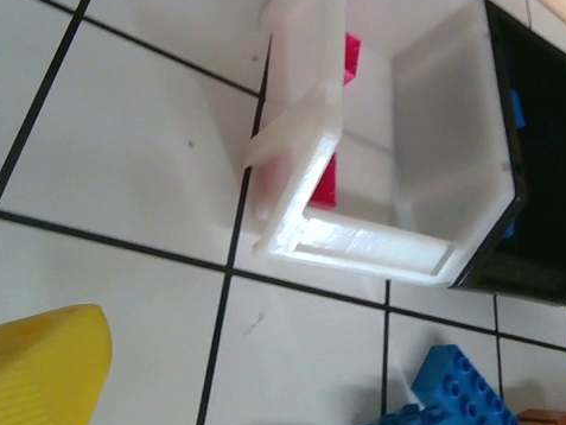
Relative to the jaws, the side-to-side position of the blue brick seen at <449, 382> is 6.1 cm to the right.
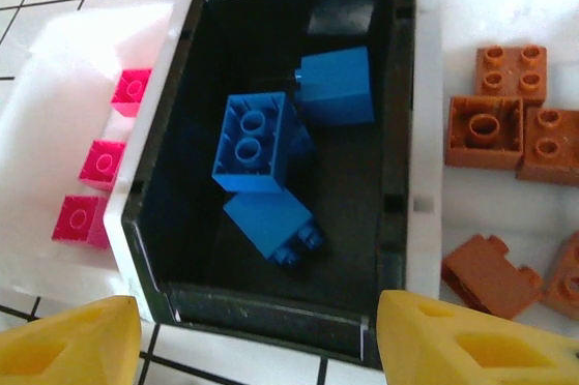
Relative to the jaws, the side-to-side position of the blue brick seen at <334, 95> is 4.5 cm to the right.
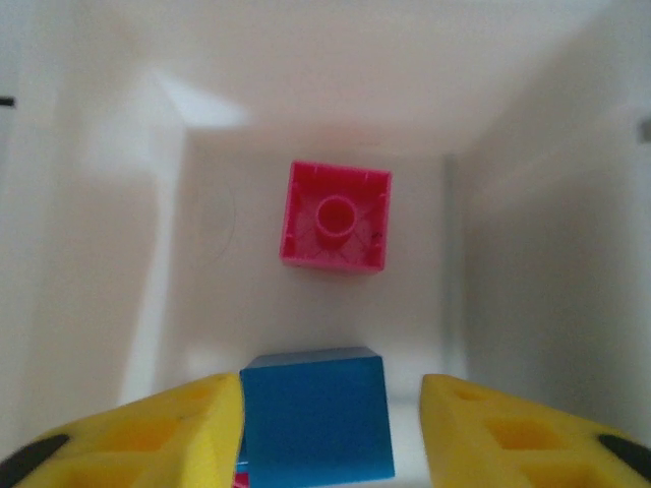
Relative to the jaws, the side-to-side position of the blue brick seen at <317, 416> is 0.3 cm to the left.
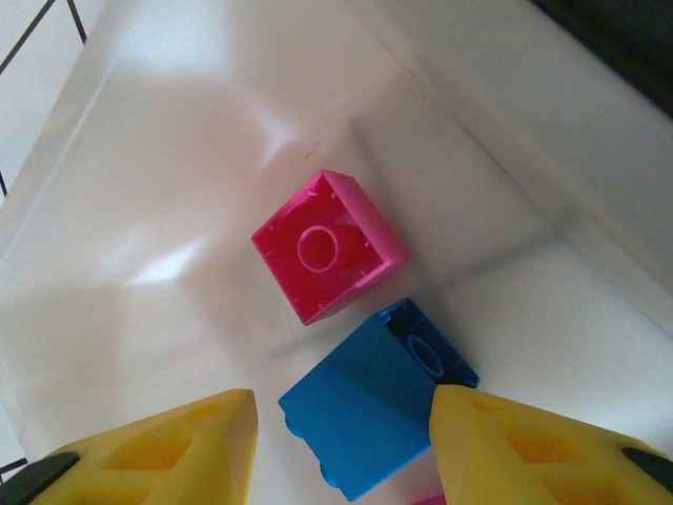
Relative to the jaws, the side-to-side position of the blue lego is 0.4 cm to the right.
